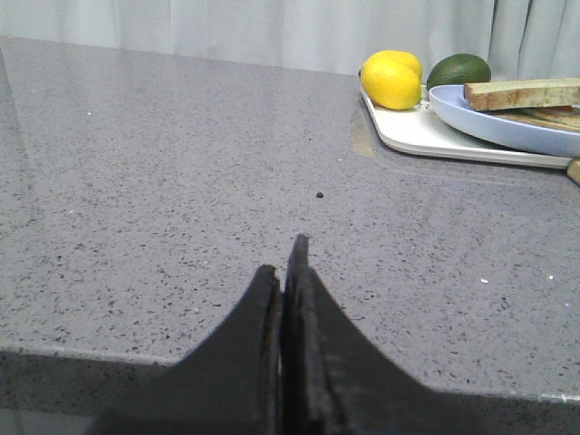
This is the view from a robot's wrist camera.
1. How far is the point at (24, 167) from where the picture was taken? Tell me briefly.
33.2 centimetres or so.
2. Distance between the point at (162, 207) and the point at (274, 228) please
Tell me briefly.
Estimated: 7.7 centimetres.
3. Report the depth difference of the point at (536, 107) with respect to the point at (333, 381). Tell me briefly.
The point at (536, 107) is 41.1 centimetres farther back.
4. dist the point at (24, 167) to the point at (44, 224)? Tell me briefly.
Somewhere around 9.1 centimetres.
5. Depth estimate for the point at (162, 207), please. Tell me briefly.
Looks like 29.7 centimetres.
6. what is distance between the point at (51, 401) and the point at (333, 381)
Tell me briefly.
About 17.3 centimetres, straight-line.
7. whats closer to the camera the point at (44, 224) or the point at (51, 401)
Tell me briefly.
The point at (51, 401) is in front.
